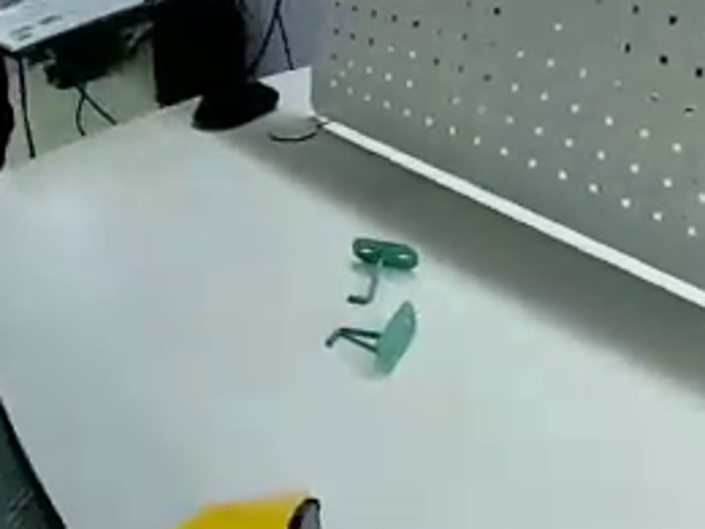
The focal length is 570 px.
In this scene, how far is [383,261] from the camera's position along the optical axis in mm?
376

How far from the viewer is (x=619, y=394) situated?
27.9 centimetres

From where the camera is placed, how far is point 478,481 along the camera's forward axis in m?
0.24

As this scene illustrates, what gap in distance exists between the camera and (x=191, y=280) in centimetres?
37.5

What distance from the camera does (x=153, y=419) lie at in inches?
11.12

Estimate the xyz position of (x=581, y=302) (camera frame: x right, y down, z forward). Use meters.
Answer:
(0.145, 0.025, 0.345)

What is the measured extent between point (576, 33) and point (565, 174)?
0.10 meters

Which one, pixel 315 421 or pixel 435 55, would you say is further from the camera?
pixel 435 55

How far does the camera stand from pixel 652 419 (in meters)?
0.26

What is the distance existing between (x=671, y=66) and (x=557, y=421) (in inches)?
8.67

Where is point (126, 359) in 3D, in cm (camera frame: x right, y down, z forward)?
(-13.6, 5.4, 31.7)

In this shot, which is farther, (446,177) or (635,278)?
(446,177)

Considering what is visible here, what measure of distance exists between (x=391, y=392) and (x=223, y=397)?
3.52 inches

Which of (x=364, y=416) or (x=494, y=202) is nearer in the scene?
(x=364, y=416)

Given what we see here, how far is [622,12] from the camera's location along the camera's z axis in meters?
0.30

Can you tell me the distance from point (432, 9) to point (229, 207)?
0.722 feet

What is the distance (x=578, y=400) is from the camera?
11.00 inches

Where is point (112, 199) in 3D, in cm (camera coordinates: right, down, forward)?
(-21.3, -5.1, 46.7)

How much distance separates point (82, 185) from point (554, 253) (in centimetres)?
41.6

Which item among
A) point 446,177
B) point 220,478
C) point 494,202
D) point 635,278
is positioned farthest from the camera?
point 446,177

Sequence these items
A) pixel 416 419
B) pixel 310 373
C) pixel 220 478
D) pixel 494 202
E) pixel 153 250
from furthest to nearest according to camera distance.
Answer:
pixel 494 202 > pixel 153 250 > pixel 310 373 > pixel 416 419 > pixel 220 478

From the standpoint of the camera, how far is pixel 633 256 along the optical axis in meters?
0.36

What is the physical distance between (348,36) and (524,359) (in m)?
0.34
